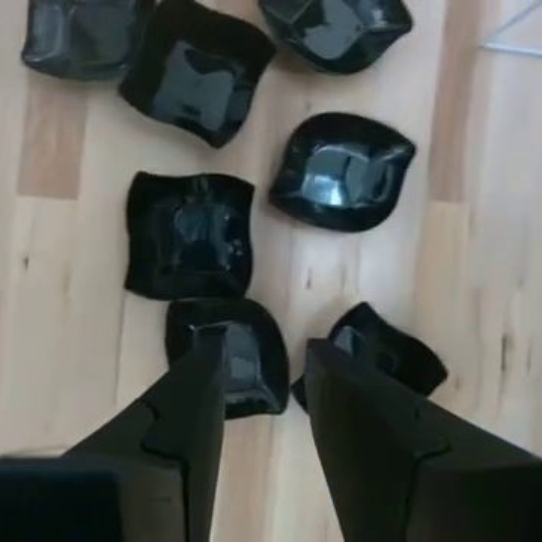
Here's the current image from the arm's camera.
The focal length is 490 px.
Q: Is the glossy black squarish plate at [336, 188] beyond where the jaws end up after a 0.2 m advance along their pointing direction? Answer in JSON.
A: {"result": true}
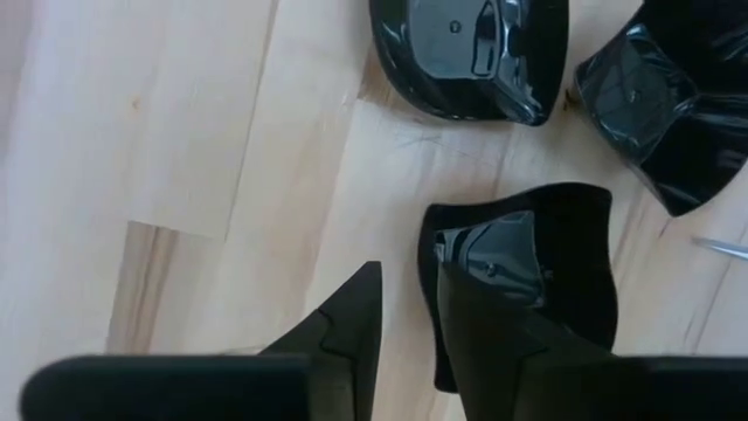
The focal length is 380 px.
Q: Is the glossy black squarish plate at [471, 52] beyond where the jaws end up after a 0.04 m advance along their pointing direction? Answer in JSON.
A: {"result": true}
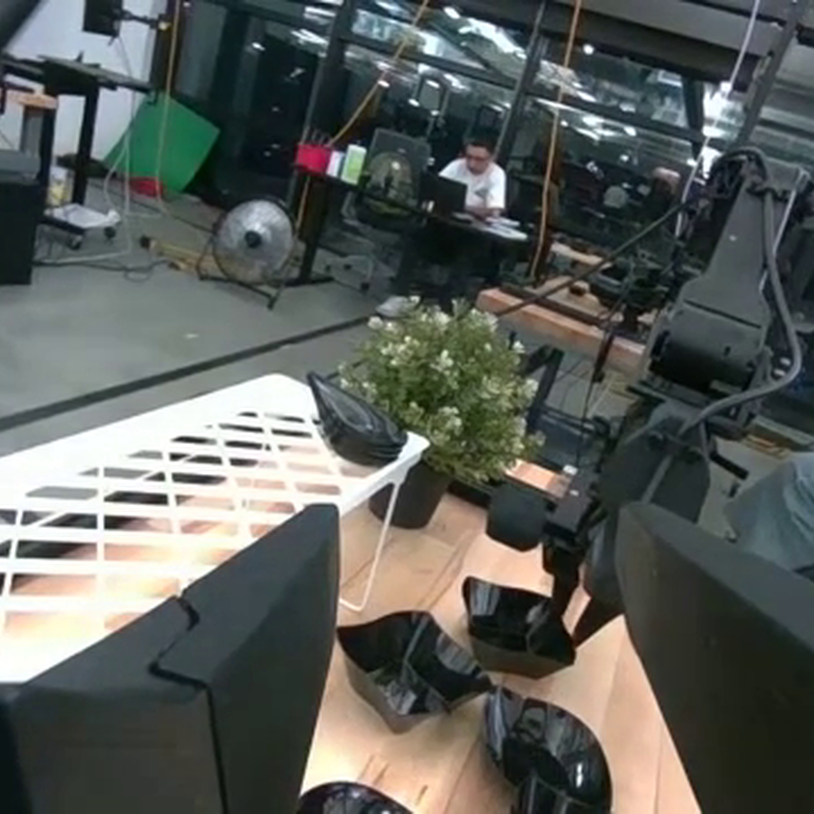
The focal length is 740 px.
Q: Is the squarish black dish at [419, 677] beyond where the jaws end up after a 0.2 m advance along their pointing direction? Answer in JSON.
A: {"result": true}
